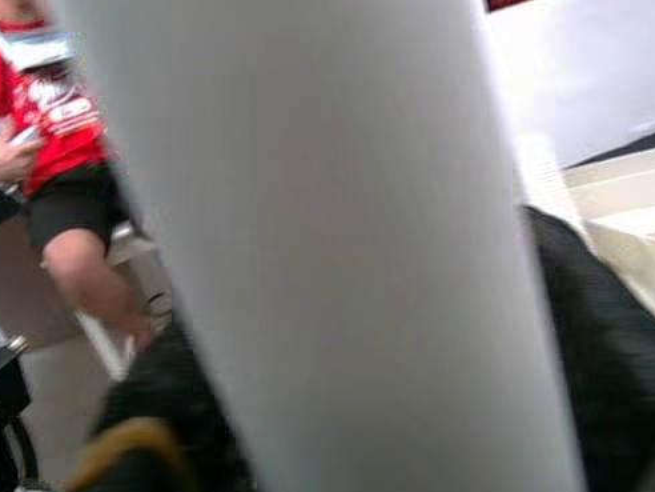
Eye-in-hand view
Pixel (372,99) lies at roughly 52 millimeters from the camera.
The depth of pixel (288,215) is 55 millimeters.
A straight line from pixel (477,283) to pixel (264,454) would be 32 millimeters long.
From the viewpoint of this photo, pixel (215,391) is 68 millimeters away.
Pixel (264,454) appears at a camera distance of 65 millimeters.
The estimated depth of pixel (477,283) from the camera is 59 millimeters.
